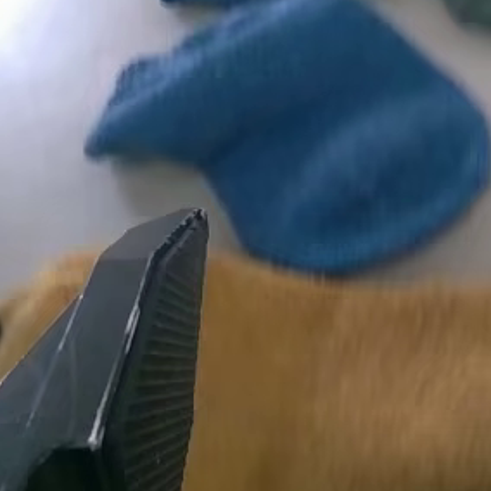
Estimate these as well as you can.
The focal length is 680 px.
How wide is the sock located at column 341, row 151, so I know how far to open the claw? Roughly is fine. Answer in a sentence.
The physical width of the sock located at column 341, row 151 comes out to 0.08 m.

